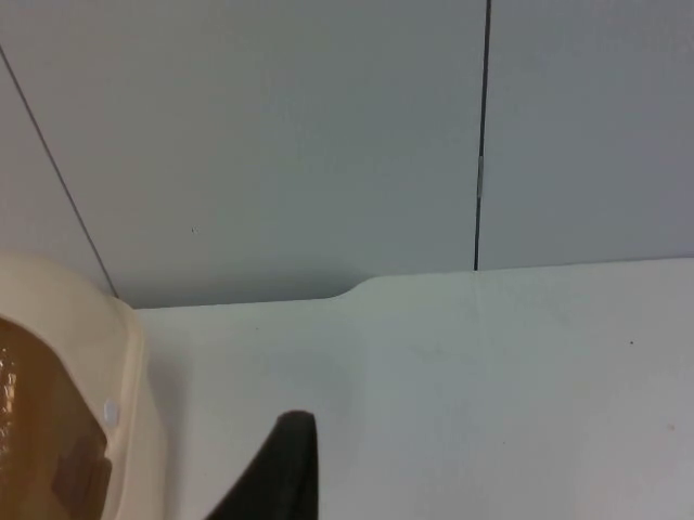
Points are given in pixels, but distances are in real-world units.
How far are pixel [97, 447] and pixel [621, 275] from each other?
Approximately 51.4 centimeters
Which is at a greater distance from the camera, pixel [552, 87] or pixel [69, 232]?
Pixel [69, 232]
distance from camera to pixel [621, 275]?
Approximately 66.9 centimeters
